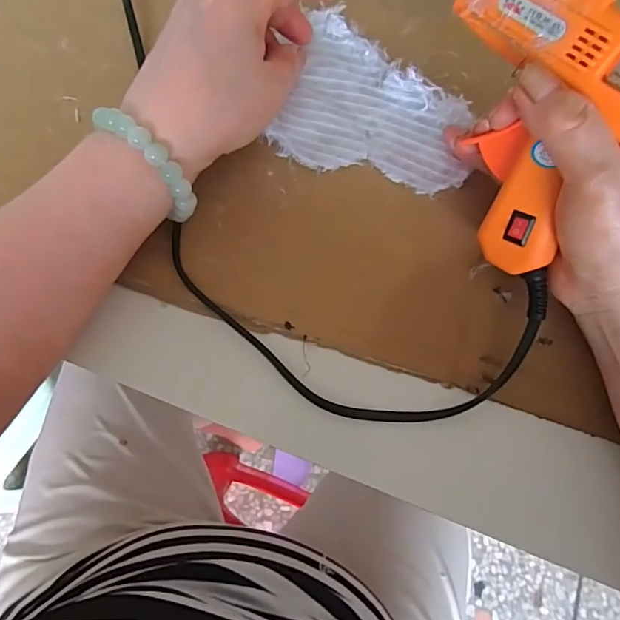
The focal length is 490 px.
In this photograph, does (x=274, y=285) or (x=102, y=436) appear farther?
(x=102, y=436)

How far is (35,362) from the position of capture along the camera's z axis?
0.706 ft

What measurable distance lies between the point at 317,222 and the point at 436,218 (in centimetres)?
6.7

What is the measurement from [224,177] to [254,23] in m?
0.08

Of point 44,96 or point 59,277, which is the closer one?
point 59,277

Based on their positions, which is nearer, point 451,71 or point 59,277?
point 59,277

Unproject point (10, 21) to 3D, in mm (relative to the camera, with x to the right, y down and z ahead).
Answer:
(-186, -179, 284)

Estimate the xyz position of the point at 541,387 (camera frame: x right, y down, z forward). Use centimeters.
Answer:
(12.0, 3.9, 25.8)

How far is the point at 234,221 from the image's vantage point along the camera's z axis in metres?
0.26

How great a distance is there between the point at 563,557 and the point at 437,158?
0.716ft

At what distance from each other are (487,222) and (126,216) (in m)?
0.17

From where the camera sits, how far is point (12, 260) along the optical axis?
19.9cm

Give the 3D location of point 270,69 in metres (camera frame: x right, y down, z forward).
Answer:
(-0.019, -0.118, 0.229)

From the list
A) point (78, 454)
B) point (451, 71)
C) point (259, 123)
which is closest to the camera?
point (259, 123)

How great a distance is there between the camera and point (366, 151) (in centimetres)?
27.3

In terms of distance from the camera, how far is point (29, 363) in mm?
213

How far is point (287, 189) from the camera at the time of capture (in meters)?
0.27

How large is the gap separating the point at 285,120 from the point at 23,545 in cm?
40.5

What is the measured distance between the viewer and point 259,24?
0.702ft

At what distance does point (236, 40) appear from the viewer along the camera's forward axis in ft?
0.68

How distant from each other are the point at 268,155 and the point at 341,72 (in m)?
0.07

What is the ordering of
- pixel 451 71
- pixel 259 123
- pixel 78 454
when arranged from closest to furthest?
pixel 259 123 < pixel 451 71 < pixel 78 454

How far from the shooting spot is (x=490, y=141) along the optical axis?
0.767 ft
